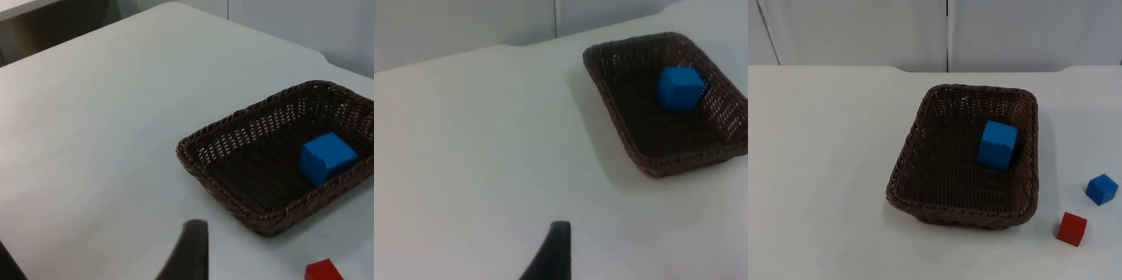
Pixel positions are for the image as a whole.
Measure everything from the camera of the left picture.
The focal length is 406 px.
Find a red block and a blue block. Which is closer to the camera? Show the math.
Red block: pixel (323, 274), depth ≈ 44.0 cm
Blue block: pixel (326, 158), depth ≈ 52.1 cm
Compare the depths: 44.0 < 52.1
Closer to the camera: red block
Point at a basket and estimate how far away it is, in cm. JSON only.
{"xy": [249, 167], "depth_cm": 59.4}
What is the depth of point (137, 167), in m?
0.625
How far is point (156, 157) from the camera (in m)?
0.640
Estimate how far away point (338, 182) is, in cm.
48.5
